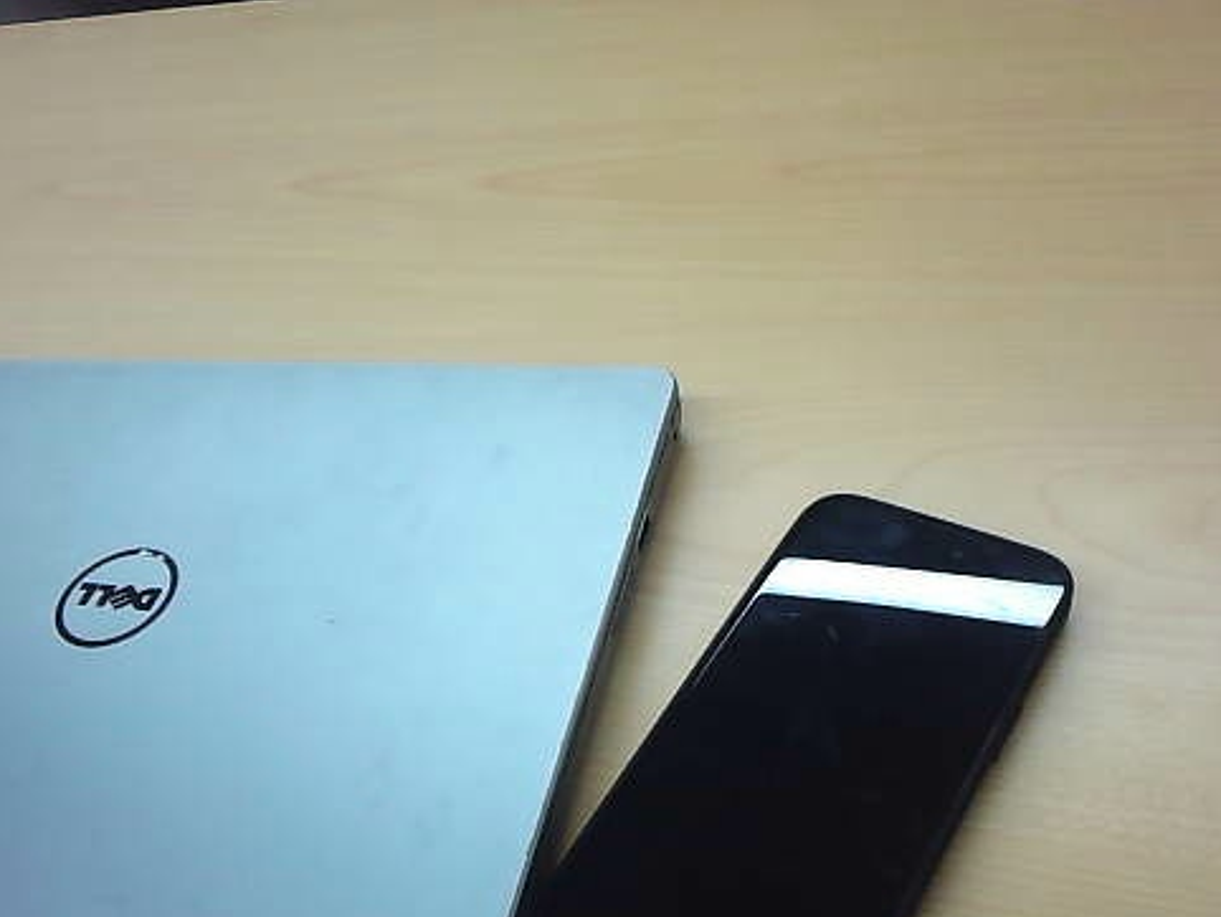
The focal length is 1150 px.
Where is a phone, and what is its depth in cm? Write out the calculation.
Pixel: (735, 895)
Edges: (671, 702), (946, 842)
Size in the image = √((946 − 671)² + (842 − 702)²) = 309 px
Physical size ≈ 7.9 cm
Depth = focal length × physical size ÷ size in the image = 1150 × 7.9 ÷ 309 = 29.4 cm
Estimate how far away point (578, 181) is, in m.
0.520
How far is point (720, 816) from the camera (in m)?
0.287
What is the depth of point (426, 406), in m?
0.401
